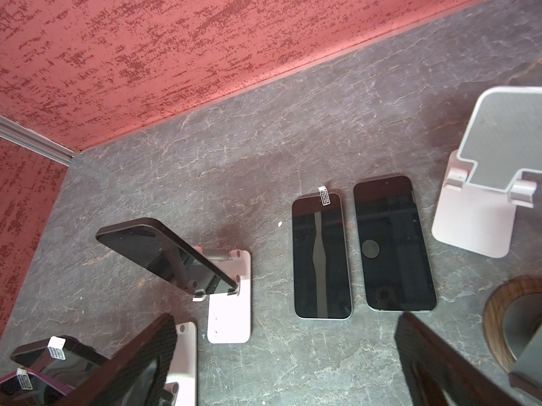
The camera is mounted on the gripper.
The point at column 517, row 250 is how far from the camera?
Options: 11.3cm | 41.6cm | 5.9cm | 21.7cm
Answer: 21.7cm
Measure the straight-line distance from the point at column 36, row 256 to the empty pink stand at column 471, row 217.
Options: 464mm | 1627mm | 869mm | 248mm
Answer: 869mm
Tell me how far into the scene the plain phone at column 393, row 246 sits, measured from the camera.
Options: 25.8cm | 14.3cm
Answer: 25.8cm
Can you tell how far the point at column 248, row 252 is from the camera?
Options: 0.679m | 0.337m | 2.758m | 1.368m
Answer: 0.337m
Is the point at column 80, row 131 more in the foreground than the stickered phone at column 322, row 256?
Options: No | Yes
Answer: No
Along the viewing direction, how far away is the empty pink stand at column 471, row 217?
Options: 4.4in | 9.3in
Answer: 9.3in
